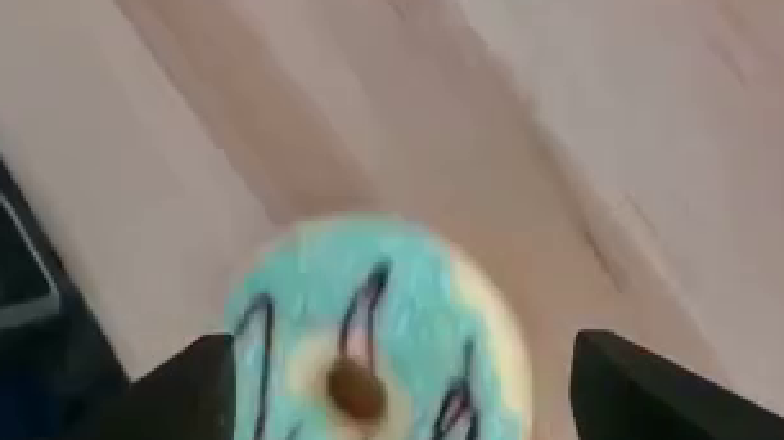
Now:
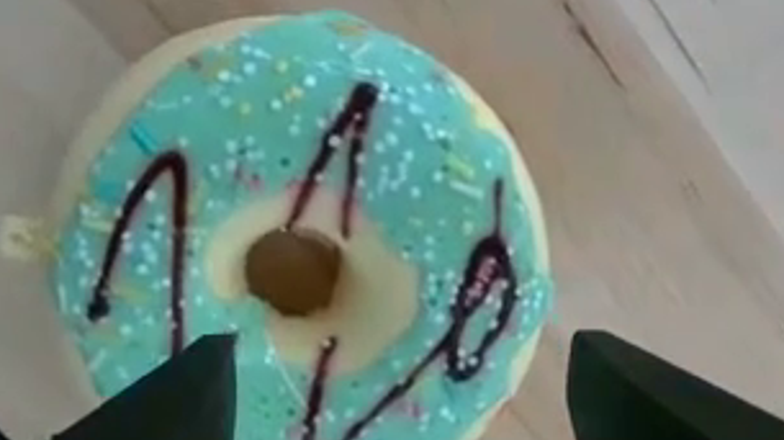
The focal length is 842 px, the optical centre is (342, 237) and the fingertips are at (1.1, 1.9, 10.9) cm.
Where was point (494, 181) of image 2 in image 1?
[466, 340]
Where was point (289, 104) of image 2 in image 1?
[336, 273]
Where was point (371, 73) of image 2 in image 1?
[386, 258]
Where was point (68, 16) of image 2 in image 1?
[247, 202]
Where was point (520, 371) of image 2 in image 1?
out of view
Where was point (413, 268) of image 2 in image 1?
[410, 395]
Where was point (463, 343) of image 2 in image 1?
out of view
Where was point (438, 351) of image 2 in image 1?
out of view
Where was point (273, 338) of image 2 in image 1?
[328, 432]
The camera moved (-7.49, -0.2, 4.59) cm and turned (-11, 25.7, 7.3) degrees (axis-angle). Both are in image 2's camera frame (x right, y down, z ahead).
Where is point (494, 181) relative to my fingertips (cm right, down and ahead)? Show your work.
In image 1: (466, 340)
Lens distortion: small
Without the rotation = (466, 340) rotated by (11, -25.7, -7.3) degrees = (82, 184)
Disparity in x = 82 - 494 = -412 px
Pixels from centre = 82 - 342 = -260 px
Depth = (focal length * move right - pixels from centre * move ahead) / disparity = (842 * (-7.49) - (-260) * 4.59) / (-412) = (-6306.58 - (-1193.4)) / (-412) = -5113.18 / (-412) = 12.4 cm
Right of the camera = (x - centre x) * depth / focal length = (494 - 342) * 12.4 / 842 = 2.2 cm
Down from the camera = (y - centre y) * depth / focal length = (181 - 237) * 12.4 / 842 = -0.8 cm
Offset = (right, down, depth) - fingertips = (2.2, -0.8, 12.4) - (1.1, 1.9, 10.9) = (1.1, -2.7, 1.5) cm
Would closing now pinch that exact spot? no
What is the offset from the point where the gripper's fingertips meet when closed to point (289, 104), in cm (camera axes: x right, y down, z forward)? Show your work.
In image 1: (336, 273)
Lens distortion: small
Without the rotation = (336, 273) rotated by (11, -25.7, -7.3) degrees = (-79, 130)
Disparity in x = -79 - 289 = -368 px
Pixels from centre = -79 - 342 = -421 px
Depth = (focal length * move right - pixels from centre * move ahead) / disparity = (842 * (-7.49) - (-421) * 4.59) / (-368) = (-6306.58 - (-1932.39)) / (-368) = -4374.19 / (-368) = 11.9 cm
Right of the camera = (x - centre x) * depth / focal length = (289 - 342) * 11.9 / 842 = -0.7 cm
Down from the camera = (y - centre y) * depth / focal length = (104 - 237) * 11.9 / 842 = -1.9 cm
Offset = (right, down, depth) - fingertips = (-0.7, -1.9, 11.9) - (1.1, 1.9, 10.9) = (-1.8, -3.8, 1.0) cm
Would closing now pinch that exact spot? no
